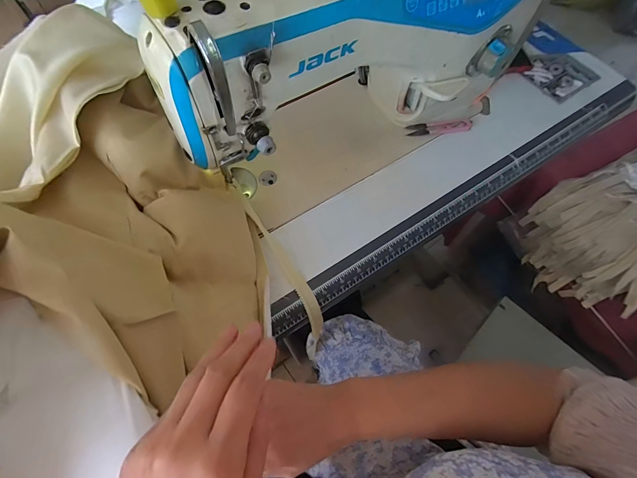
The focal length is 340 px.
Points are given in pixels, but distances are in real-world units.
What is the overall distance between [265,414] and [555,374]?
0.269m

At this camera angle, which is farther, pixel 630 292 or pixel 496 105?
pixel 630 292

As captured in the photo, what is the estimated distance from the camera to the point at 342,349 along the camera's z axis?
529mm

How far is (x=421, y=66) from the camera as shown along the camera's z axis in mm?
406

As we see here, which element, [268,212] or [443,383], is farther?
[268,212]

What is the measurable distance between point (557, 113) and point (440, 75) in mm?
251

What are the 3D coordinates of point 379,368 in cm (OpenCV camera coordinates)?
(9.0, 19.2, 50.5)

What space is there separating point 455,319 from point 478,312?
0.246 ft

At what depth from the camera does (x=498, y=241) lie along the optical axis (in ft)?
2.985

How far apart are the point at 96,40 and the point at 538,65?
67.2cm

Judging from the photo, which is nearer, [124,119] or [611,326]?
[124,119]

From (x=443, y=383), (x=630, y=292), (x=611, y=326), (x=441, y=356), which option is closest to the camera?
(x=443, y=383)

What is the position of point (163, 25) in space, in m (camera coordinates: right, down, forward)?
(-0.119, -0.165, 0.262)

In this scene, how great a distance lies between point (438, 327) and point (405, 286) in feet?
0.557

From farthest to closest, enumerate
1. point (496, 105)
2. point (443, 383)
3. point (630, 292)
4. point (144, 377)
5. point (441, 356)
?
point (441, 356) > point (630, 292) > point (496, 105) > point (443, 383) > point (144, 377)

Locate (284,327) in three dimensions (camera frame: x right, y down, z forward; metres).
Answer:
(-0.040, 0.102, 0.394)

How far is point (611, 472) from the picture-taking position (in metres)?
0.224

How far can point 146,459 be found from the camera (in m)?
0.170

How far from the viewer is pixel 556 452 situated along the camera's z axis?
27.3 centimetres

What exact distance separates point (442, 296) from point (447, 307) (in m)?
0.037

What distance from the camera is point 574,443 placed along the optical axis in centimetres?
26.1

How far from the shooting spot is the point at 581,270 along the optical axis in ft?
2.169

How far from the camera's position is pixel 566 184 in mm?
669
